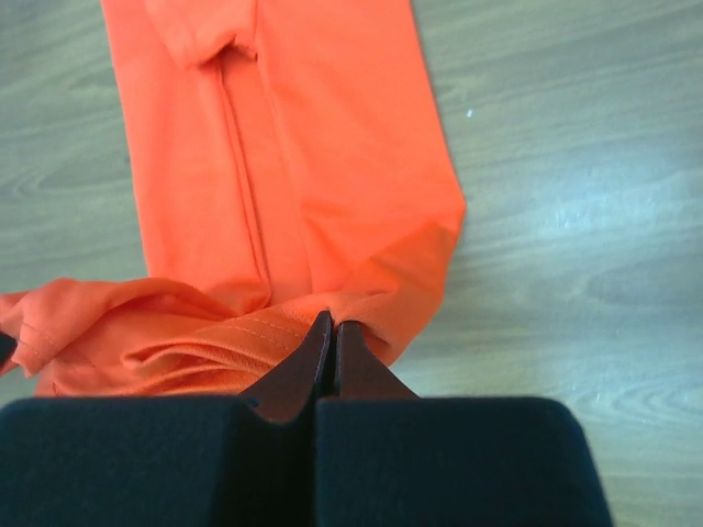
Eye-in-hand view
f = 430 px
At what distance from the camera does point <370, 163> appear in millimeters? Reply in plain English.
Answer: The estimated depth of point <370, 163> from the camera is 291 mm.
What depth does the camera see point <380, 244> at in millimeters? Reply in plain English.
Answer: Along the camera's viewing axis, point <380, 244> is 286 mm out.
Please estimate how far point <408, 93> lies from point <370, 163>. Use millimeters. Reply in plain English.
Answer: The 3D distance between point <408, 93> and point <370, 163> comes to 51 mm.
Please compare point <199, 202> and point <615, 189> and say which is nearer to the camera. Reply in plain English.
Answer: The nearer to the camera, of point <199, 202> and point <615, 189>, is point <615, 189>.
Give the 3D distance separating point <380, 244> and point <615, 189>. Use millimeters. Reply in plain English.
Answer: The Euclidean distance from point <380, 244> to point <615, 189> measures 144 mm.
